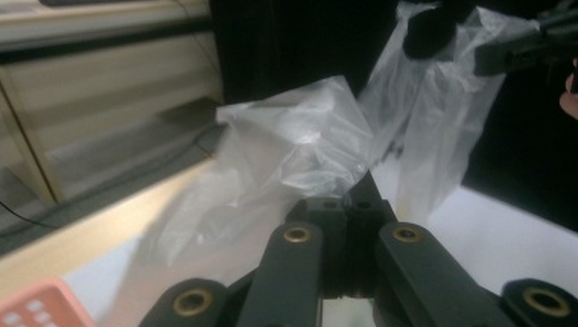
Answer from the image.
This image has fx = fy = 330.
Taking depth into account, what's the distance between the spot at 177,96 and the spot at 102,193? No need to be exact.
Approximately 0.6 m
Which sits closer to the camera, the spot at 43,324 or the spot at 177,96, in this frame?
The spot at 43,324
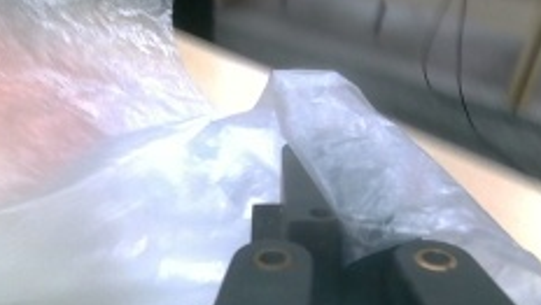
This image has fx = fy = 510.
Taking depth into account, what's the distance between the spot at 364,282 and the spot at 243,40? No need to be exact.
Approximately 1.9 m
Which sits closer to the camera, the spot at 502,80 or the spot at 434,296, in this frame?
The spot at 434,296
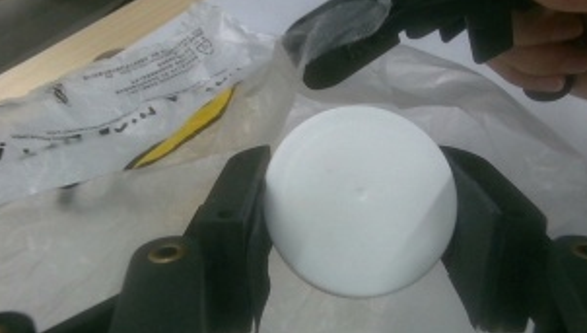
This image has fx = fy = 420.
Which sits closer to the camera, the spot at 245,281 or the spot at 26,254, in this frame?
The spot at 245,281
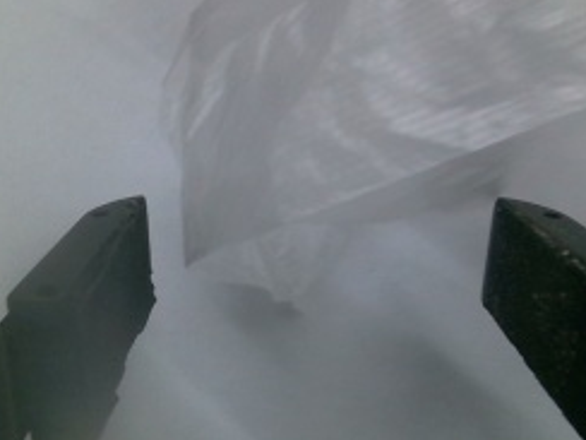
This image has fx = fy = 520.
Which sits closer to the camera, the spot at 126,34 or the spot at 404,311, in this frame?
The spot at 404,311
